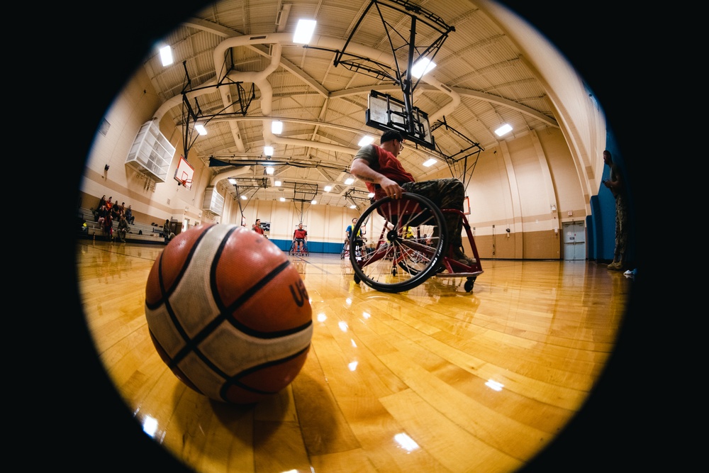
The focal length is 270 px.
What's the camera's distance to the orange basketball @ (229, 313)? No need to be exact. Reply in plain English.
Answer: I'd say 0.35 m.
What's the camera's distance to point (663, 244)? No need to be exact. Reply in plain English.
Answer: I'd say 0.39 m.
What's the camera's distance to point (693, 258)? No need to be exact. Reply in plain English.
Answer: I'd say 0.37 m.
